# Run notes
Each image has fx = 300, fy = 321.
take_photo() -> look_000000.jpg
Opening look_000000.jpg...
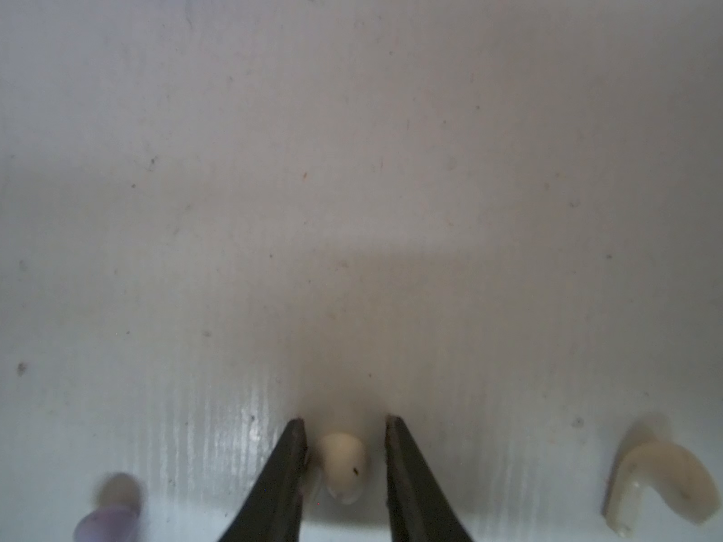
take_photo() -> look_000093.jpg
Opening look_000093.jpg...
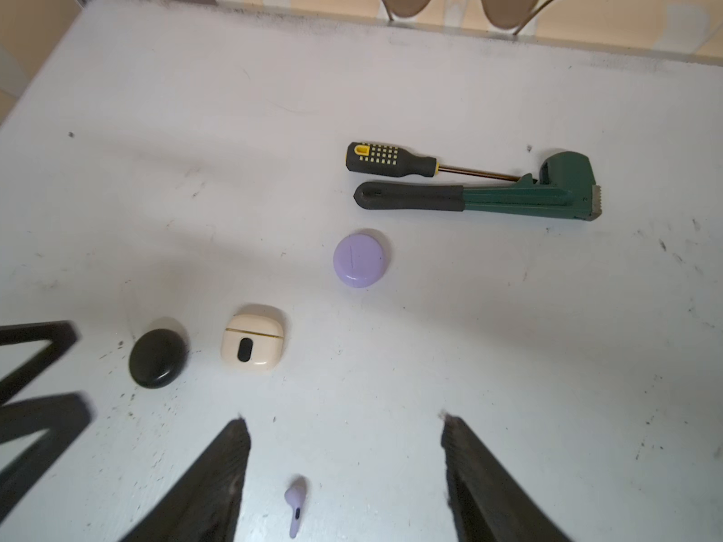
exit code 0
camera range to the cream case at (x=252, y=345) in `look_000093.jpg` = 10 in.
